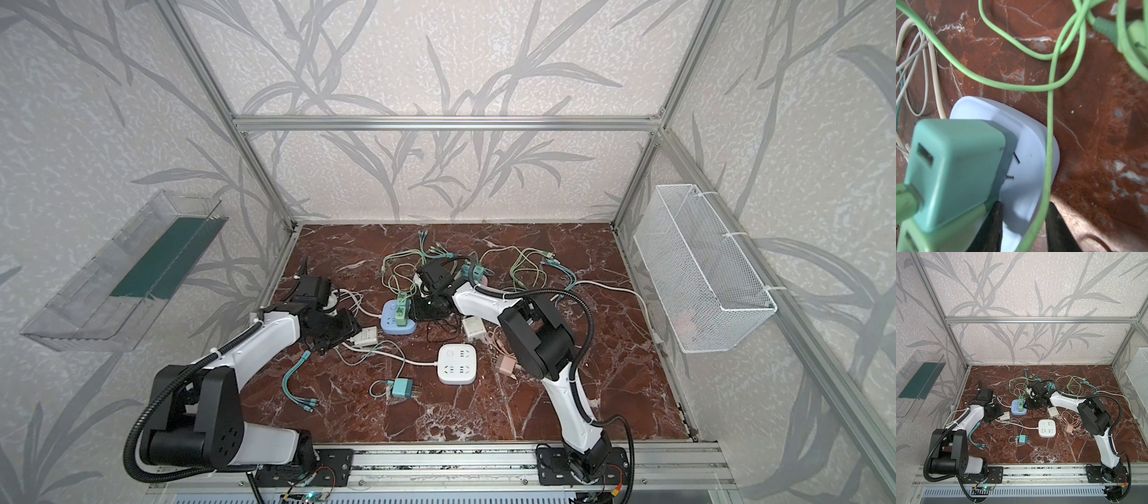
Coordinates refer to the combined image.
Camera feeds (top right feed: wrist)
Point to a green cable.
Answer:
[1048,141]

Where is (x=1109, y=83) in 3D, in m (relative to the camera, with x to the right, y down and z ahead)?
(0.055, -0.025, 0.089)

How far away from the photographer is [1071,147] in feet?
0.335

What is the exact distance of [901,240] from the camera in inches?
2.77

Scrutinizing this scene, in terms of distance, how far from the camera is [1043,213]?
7.6 cm

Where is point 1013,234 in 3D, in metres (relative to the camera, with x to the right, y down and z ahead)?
(-0.005, 0.064, 0.089)

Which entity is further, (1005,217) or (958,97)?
(958,97)

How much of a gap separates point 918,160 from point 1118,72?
0.372 feet

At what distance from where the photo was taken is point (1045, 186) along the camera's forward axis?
79mm

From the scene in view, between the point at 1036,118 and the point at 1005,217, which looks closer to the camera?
the point at 1005,217

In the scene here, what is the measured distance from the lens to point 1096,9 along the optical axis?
0.298ft

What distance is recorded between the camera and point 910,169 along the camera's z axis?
2.38 inches

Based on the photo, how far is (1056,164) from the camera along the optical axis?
0.096 metres

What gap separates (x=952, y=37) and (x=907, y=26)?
10.0 centimetres

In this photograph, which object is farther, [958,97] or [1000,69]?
[958,97]

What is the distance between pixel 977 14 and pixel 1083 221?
196 millimetres

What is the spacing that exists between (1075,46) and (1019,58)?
0.152 ft

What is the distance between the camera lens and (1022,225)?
0.283 feet
